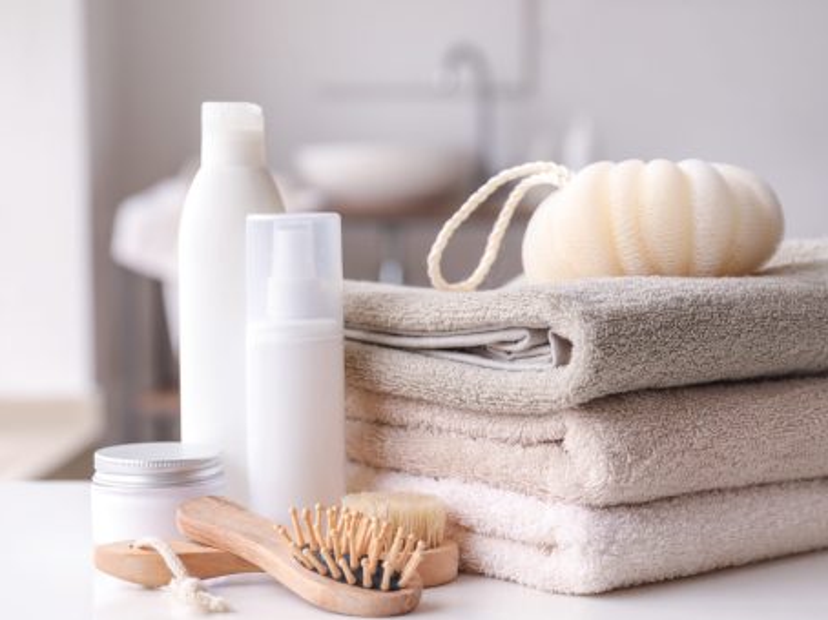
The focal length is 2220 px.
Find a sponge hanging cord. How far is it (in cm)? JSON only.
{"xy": [500, 223], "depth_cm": 115.7}
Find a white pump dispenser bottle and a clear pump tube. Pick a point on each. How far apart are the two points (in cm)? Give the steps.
White pump dispenser bottle: at (219, 281), depth ≈ 110.1 cm
Clear pump tube: at (294, 363), depth ≈ 107.3 cm
Gap across the image ≈ 5.6 cm
Depth gap = 110.1 - 107.3 = 2.8 cm
Total distance = √(gap across the image² + depth gap²) = √(5.6² + 2.8²) = 6.3 cm
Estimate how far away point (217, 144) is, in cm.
111.7
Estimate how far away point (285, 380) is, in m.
1.074
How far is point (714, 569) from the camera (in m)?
1.086
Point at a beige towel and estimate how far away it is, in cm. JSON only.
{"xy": [664, 438], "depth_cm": 103.6}
